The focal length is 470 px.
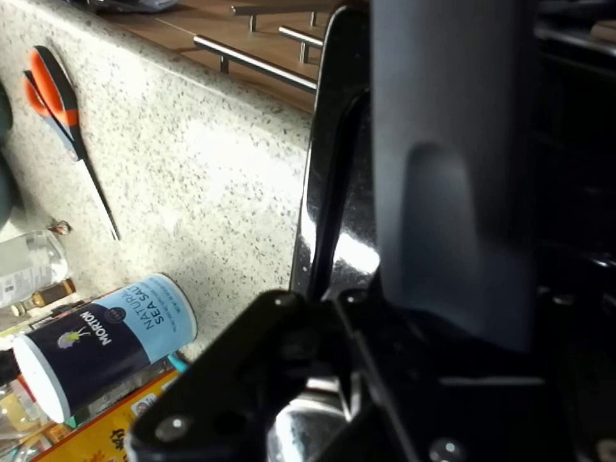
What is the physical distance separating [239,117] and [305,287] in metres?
0.137

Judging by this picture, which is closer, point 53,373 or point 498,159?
point 498,159

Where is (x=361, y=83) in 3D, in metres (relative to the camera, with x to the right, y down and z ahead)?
(0.022, -0.061, 0.192)

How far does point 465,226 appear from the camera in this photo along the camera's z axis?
0.118 m

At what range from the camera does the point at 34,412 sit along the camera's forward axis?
530 mm

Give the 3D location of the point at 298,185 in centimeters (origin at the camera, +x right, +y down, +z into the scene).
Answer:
(-0.6, -3.1, 31.7)

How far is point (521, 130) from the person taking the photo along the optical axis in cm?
10.5

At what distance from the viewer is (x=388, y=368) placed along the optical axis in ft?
0.319

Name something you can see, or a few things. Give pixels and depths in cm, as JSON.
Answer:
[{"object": "salt can", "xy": [108, 347], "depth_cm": 43.2}]

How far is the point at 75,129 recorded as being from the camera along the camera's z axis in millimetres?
499

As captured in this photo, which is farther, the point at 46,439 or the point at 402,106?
the point at 46,439

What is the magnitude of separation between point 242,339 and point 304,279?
0.485ft

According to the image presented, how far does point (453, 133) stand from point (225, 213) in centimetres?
29.1

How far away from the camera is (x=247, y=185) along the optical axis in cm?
35.3

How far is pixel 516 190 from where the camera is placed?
0.110 meters

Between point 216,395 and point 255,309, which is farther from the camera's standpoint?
point 255,309

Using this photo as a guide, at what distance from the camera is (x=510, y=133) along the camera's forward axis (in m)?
0.106

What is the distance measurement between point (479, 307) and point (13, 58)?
0.603 m
